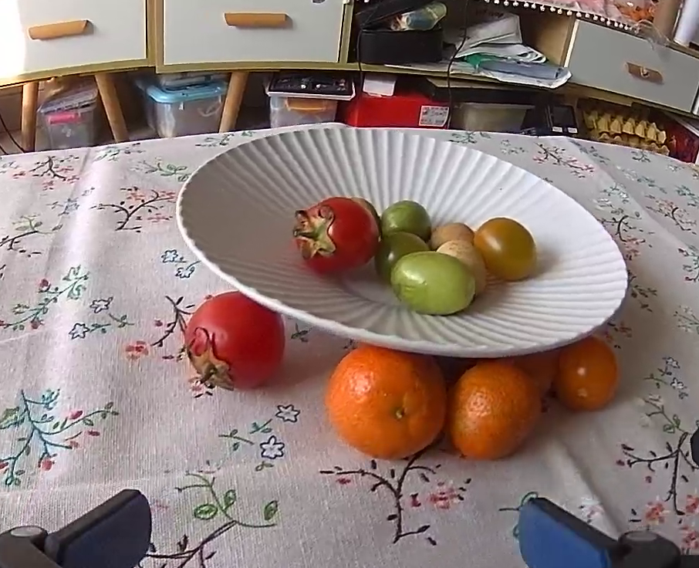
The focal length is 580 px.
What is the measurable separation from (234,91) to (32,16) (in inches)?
18.30

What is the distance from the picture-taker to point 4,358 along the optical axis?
0.217 meters

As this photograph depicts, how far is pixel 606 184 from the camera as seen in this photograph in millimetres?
433

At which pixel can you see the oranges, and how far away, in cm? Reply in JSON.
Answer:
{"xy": [388, 397], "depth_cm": 18.5}

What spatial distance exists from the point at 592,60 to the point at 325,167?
1.199 metres

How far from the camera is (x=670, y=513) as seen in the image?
189 millimetres

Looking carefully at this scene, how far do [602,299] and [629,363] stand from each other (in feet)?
0.180

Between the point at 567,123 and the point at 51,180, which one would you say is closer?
the point at 51,180

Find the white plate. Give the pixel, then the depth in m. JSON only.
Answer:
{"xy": [244, 224], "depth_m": 0.266}

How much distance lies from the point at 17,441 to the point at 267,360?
10.3 centimetres

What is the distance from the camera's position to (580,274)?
25.8cm

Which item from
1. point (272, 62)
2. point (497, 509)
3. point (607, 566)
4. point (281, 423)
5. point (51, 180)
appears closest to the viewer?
point (607, 566)

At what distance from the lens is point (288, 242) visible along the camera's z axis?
0.275 metres

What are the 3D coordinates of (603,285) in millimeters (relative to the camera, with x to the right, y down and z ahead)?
(114, -2, 242)

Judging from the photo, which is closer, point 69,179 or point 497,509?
point 497,509

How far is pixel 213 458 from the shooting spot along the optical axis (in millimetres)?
195

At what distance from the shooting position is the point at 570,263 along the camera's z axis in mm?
270

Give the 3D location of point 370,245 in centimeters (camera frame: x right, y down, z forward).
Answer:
(0.9, -1.7, 25.7)

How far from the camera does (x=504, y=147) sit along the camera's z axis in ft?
1.509
